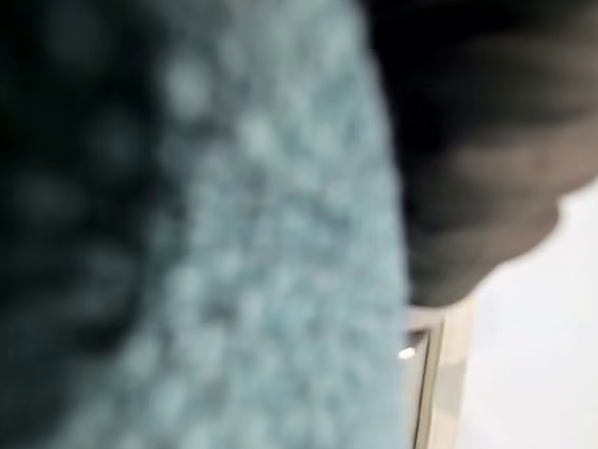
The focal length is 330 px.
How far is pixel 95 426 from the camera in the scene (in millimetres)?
46

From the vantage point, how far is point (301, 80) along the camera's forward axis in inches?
2.79

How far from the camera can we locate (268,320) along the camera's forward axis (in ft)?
0.22

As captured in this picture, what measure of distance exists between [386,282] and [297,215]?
0.109 ft

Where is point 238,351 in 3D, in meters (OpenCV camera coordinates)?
(-0.012, 0.024, 0.062)

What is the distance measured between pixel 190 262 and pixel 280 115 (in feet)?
0.11

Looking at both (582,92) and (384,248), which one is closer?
(582,92)

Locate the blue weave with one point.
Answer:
(234, 303)

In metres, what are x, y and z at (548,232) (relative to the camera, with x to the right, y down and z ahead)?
(0.062, 0.002, 0.085)

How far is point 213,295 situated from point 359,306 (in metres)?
0.04

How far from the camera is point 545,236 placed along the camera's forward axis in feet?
0.28

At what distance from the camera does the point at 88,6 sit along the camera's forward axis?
6.7cm

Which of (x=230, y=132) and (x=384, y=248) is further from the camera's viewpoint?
(x=384, y=248)

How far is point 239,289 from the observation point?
6.4 centimetres

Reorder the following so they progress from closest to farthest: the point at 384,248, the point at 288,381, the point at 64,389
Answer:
1. the point at 64,389
2. the point at 288,381
3. the point at 384,248

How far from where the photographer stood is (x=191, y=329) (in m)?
0.06

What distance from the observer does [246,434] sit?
0.190 feet
